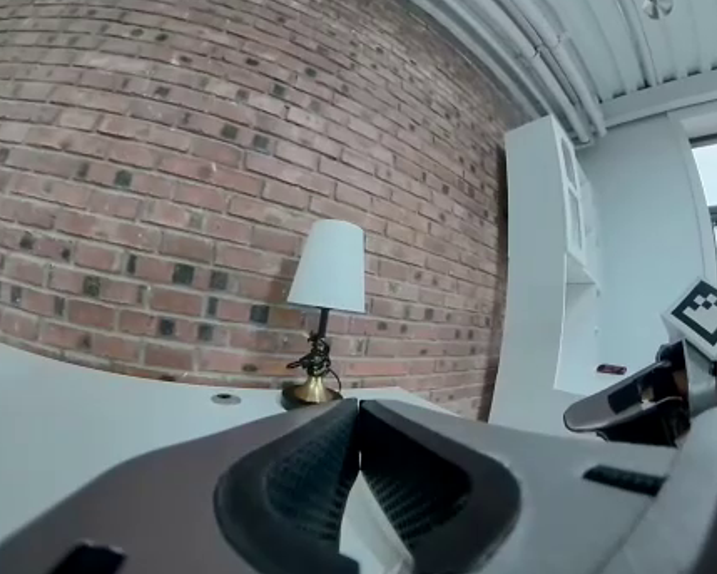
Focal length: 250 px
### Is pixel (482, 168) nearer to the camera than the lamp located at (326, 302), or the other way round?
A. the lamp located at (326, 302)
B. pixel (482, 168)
A.

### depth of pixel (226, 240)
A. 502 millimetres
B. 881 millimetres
A.

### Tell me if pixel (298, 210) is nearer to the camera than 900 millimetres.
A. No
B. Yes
B.

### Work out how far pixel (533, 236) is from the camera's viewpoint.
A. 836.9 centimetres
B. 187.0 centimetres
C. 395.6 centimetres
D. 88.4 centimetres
D.

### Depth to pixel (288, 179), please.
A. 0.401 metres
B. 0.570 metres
B.

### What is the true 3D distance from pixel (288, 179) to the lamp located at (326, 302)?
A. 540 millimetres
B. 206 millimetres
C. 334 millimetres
C.

